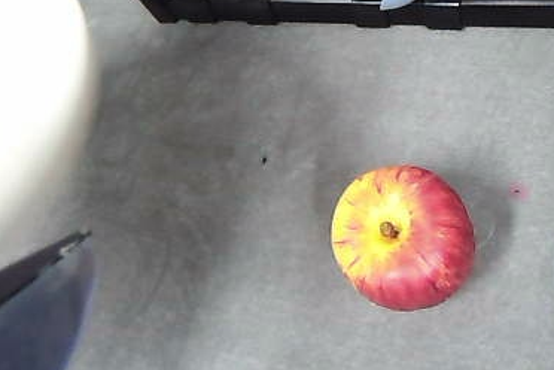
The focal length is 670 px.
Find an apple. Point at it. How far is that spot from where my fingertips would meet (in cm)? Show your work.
Where the fingertips would meet: at (341, 249), depth: about 13.4 cm
Apple: at (404, 236), depth: about 32.3 cm
Ahead = object depth - fingertip depth = 32.3 - 13.4 = 18.9 cm
Right of the fingertips: about 3.0 cm
Down from the fingertips: about 3.0 cm
Distance = sqrt(ahead^2 + right^2 + down^2) = sqrt(18.9^2 + 3.0^2 + 3.0^2) = 19.4 cm
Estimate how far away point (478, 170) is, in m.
0.391
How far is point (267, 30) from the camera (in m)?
0.484
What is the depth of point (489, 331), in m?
0.349
